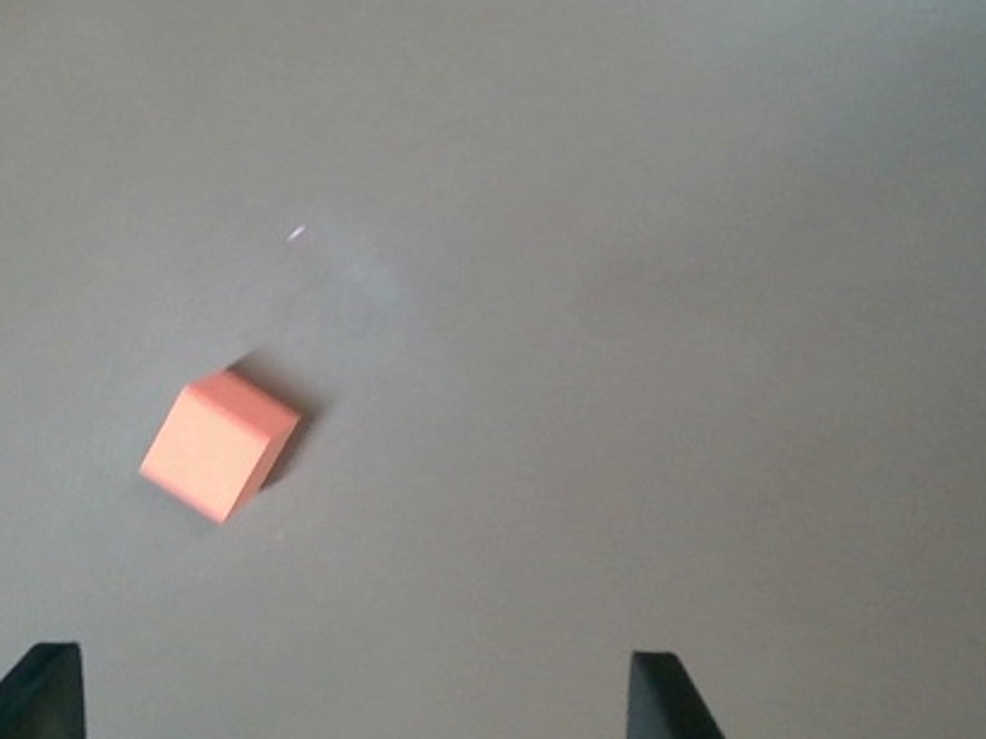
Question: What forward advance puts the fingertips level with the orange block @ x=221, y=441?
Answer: 0.373 m

